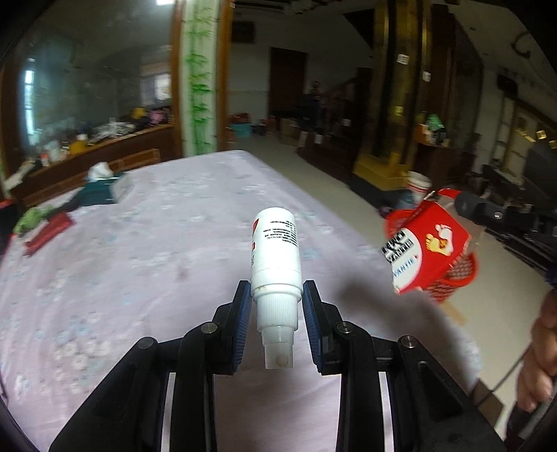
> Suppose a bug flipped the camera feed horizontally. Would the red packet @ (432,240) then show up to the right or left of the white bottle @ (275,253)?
left
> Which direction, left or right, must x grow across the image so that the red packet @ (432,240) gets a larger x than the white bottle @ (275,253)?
right
